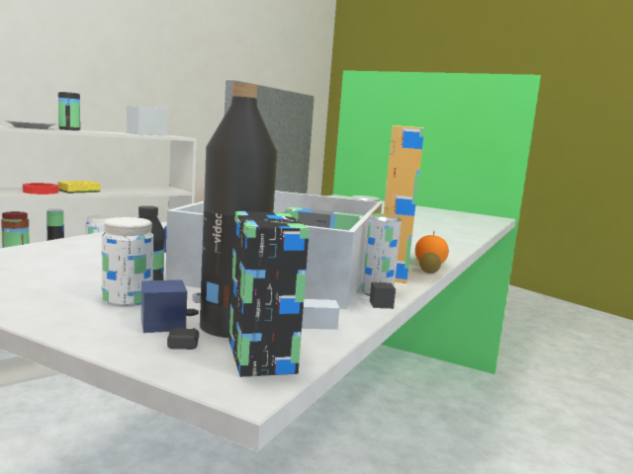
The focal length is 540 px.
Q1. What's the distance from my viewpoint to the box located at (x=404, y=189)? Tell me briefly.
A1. Looks like 95.0 centimetres.

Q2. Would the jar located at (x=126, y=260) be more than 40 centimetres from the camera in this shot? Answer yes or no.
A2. Yes

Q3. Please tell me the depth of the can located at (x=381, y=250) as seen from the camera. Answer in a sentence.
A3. It's about 86.3 centimetres away.

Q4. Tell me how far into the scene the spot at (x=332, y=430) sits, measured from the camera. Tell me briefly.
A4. Somewhere near 160.0 centimetres.

